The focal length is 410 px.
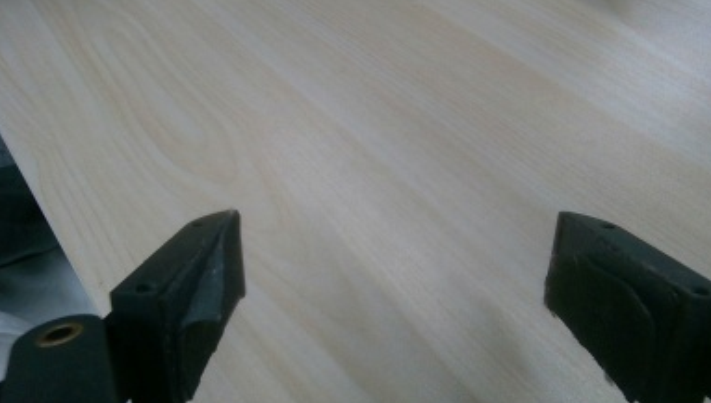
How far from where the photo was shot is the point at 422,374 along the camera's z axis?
0.394ft

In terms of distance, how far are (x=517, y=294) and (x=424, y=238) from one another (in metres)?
0.04

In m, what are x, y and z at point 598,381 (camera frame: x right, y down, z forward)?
(0.071, 0.052, 0.116)

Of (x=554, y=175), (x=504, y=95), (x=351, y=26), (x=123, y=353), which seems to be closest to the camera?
(x=123, y=353)

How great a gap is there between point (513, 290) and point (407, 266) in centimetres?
3.5

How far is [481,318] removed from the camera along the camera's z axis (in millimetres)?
126

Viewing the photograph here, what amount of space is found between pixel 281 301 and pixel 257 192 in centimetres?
4.5

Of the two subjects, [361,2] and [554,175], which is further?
[361,2]

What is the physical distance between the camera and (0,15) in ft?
0.73

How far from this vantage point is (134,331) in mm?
63

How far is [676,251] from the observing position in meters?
0.13

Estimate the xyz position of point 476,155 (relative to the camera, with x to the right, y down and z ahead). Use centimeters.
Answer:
(4.7, -1.8, 15.6)

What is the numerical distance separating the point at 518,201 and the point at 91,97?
192 millimetres

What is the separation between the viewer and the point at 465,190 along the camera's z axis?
149mm

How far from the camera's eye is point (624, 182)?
0.478 ft

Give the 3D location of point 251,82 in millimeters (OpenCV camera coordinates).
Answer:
(-47, -54, 184)

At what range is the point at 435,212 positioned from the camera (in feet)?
0.48

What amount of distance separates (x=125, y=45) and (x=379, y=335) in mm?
190

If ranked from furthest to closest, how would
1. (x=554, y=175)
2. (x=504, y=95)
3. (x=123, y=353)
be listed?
1. (x=504, y=95)
2. (x=554, y=175)
3. (x=123, y=353)

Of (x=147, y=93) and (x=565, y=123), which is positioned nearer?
(x=565, y=123)

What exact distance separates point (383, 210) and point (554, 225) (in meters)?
0.06

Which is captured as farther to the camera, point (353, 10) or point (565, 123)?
point (353, 10)

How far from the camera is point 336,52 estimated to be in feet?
0.62
